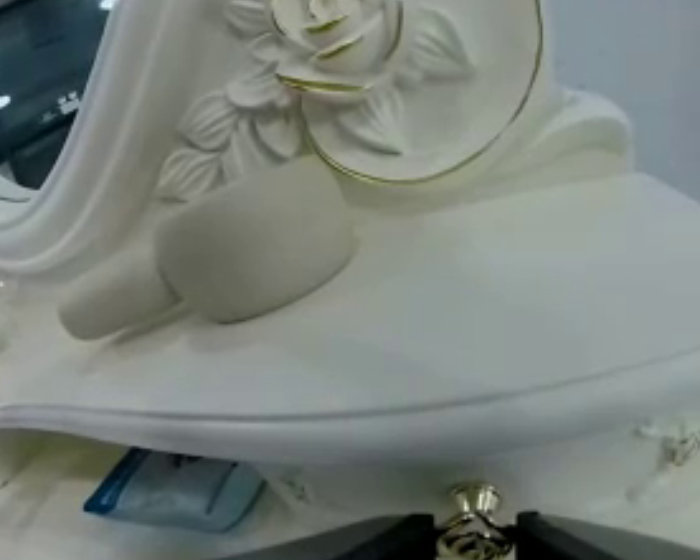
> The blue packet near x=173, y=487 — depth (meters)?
Maybe 0.209 meters.
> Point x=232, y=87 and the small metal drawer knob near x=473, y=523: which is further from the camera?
I'd go with point x=232, y=87.
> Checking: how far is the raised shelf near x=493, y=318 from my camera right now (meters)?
Depth: 0.085 meters.
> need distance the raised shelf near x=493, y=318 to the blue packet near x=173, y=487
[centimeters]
That's roughly 21.7 centimeters.
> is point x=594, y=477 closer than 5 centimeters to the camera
Nope
